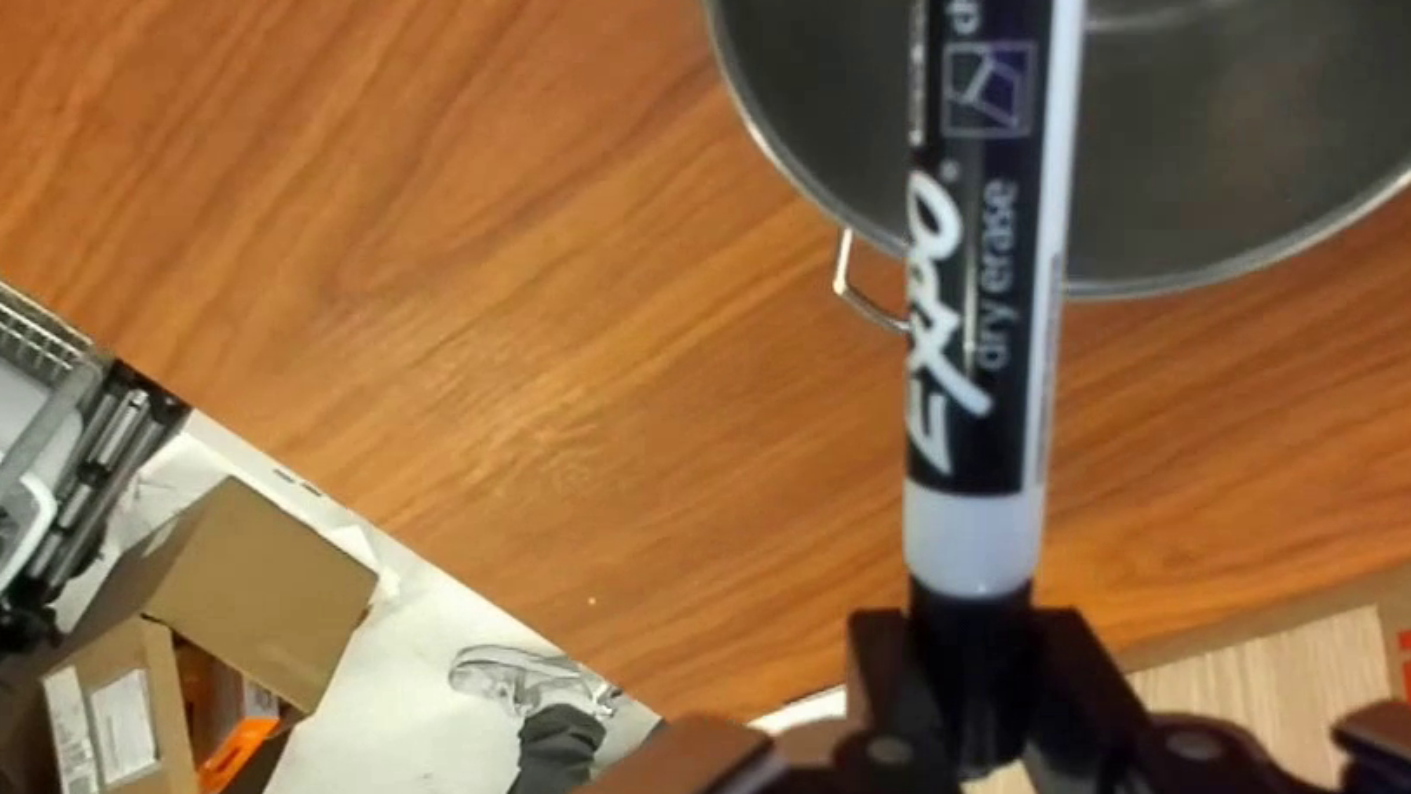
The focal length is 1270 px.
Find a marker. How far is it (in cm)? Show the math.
Pixel: (998, 7)
Edges: (907, 262), (1061, 264)
Apparent size = √((1061 − 907)² + (264 − 262)²) = 154 px
Actual size ≈ 1.6 cm
Distance = focal length × actual size ÷ apparent size = 1270 × 1.6 ÷ 154 = 13.2 cm
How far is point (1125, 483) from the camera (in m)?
0.30
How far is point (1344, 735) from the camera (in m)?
0.13
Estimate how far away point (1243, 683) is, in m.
0.32
